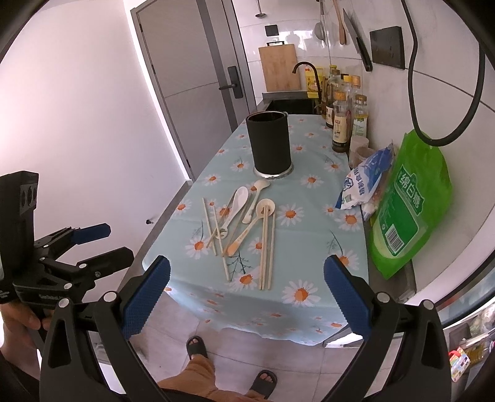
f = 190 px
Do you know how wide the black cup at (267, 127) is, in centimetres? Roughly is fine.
about 10 centimetres
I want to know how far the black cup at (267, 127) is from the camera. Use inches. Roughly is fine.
about 17 inches
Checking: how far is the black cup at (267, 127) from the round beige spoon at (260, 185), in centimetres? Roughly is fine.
about 15 centimetres
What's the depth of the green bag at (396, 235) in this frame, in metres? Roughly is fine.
about 0.22 metres
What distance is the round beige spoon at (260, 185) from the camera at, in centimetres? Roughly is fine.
about 49 centimetres
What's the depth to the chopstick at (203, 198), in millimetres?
about 512 millimetres
